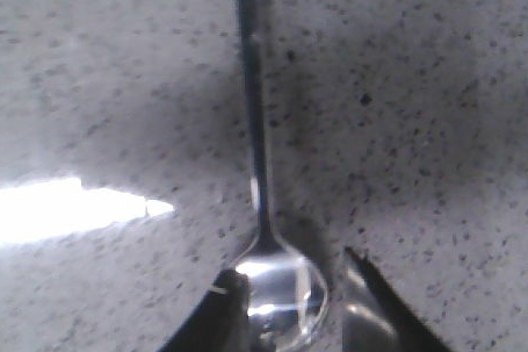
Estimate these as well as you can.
**Question:** What's the planar correction from the current tool axis to the spoon at pixel (281, 336)?
[a] 0.6 centimeters left; 5.0 centimeters down
[b] 0.6 centimeters left; 5.0 centimeters up
**Answer:** a

**Question:** Is the spoon at pixel (281, 336) still farther away than 3 centimeters along the line the tool tip is pointing?
[a] No
[b] Yes
**Answer:** b

